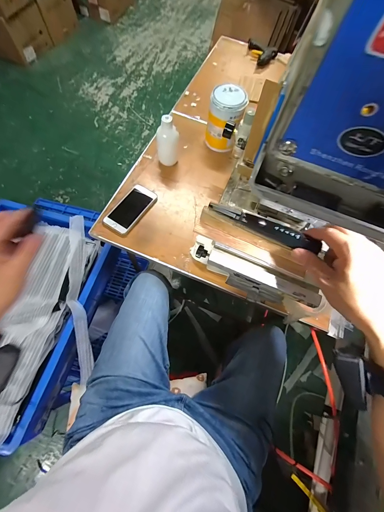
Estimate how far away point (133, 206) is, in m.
0.65
